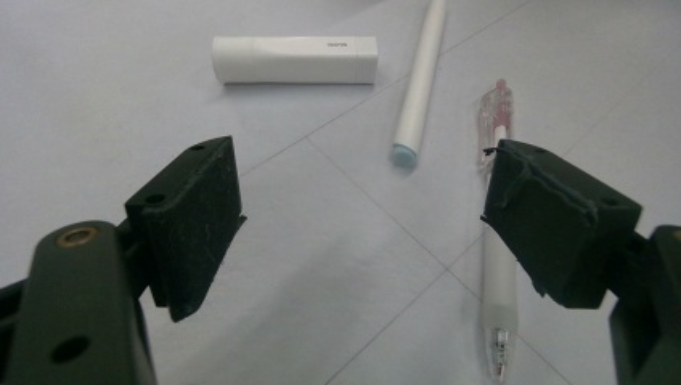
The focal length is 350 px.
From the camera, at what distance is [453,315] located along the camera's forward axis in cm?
13.0

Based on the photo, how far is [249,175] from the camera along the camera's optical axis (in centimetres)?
16.6

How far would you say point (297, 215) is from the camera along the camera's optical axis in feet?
0.507

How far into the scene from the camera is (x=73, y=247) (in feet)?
0.216

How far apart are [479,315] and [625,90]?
164mm

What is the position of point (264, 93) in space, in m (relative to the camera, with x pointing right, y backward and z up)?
(-0.044, -0.198, 0.056)

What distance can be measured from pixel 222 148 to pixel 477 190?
0.379 ft

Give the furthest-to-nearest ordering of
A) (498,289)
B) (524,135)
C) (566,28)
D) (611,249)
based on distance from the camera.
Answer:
(566,28), (524,135), (498,289), (611,249)

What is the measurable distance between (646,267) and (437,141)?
0.389 ft

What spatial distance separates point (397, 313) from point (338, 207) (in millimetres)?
52

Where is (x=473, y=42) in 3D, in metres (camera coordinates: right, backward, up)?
(0.084, -0.221, 0.096)

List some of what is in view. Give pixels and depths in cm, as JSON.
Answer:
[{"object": "long white pen", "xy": [420, 76], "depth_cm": 19.3}, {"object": "short white tube", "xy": [294, 60], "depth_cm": 18.8}]

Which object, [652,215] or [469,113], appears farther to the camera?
[469,113]

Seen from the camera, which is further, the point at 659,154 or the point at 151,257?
the point at 659,154

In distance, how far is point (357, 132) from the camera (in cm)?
18.1

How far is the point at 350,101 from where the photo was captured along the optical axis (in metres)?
0.194

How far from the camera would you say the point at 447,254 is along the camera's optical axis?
143 mm

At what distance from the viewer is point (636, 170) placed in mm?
165
